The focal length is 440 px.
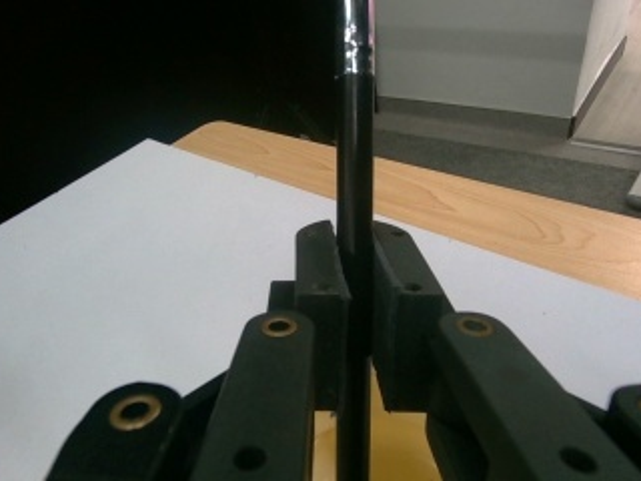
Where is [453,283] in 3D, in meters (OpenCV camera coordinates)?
(0.083, 0.027, 0.273)

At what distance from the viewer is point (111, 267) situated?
346mm

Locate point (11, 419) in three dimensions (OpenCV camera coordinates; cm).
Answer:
(-18.5, 10.7, 25.2)

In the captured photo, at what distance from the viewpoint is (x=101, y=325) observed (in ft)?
0.980

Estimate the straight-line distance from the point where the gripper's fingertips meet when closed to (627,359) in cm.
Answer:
18.6

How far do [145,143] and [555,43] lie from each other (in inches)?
52.18

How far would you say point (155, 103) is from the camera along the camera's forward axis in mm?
739

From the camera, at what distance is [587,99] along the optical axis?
1.513 m

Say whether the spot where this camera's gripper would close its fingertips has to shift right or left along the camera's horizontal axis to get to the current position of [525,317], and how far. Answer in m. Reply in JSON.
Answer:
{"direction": "right", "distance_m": 0.109}

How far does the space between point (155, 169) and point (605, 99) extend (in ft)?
5.585

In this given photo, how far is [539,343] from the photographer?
0.231m

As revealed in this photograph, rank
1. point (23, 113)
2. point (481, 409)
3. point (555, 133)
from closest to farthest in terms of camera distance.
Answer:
point (481, 409)
point (23, 113)
point (555, 133)

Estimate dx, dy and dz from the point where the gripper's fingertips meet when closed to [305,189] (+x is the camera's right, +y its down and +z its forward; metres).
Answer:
(-0.021, -0.058, 0.307)

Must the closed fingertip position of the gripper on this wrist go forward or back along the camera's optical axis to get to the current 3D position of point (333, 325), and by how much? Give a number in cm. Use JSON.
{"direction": "back", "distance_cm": 3.4}

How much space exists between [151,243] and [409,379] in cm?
32.5

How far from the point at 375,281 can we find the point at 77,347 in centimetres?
27.0

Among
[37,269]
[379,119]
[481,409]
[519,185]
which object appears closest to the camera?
[481,409]

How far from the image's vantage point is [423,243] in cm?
30.5

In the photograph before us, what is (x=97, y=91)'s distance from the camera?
2.106 ft

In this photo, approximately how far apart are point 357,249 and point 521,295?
0.645 ft

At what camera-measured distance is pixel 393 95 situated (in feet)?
5.877

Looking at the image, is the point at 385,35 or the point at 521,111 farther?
the point at 385,35

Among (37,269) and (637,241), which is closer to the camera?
(637,241)

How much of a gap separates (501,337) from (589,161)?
1.554 meters

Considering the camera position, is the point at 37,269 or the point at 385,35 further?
the point at 385,35

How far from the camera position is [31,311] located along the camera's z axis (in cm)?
32.2

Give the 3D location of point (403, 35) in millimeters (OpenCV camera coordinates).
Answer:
(305, -755, 1603)
